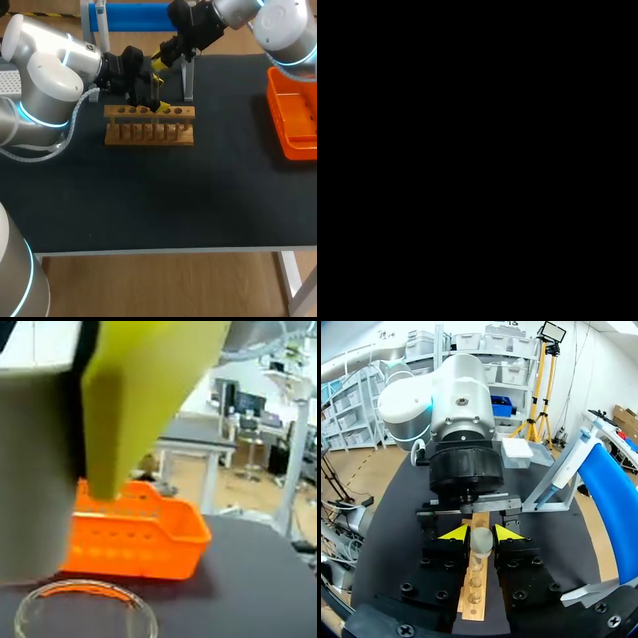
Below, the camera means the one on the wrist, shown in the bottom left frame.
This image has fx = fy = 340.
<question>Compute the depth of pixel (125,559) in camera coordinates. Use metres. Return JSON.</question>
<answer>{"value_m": 0.414}</answer>
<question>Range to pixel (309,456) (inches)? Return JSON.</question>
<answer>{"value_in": 105.0}</answer>
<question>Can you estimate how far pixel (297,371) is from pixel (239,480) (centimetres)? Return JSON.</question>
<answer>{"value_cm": 237.0}</answer>
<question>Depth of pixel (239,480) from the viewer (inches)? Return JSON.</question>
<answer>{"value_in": 172.5}</answer>
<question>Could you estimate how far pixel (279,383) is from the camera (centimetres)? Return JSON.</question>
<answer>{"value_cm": 221.8}</answer>
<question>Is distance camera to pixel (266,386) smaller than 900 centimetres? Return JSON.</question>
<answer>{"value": true}</answer>
